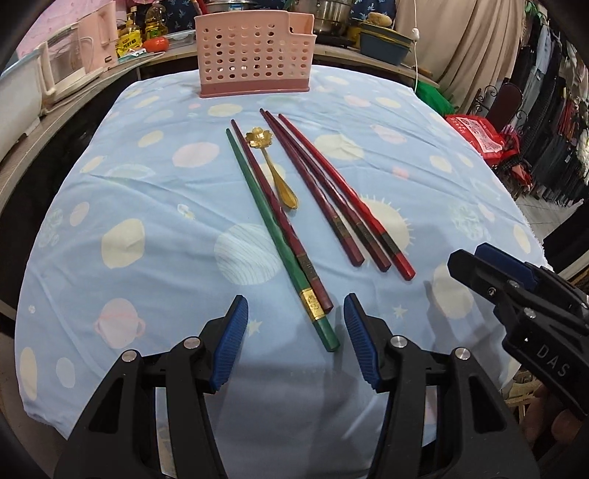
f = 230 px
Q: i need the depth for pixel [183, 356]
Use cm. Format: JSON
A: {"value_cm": 6.6}
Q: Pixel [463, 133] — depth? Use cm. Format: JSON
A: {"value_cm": 73.3}
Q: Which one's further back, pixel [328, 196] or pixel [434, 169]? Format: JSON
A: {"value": "pixel [434, 169]"}
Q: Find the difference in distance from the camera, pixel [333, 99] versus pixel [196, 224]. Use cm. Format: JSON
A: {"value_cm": 15.5}
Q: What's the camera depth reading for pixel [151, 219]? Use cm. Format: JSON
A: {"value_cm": 15.4}
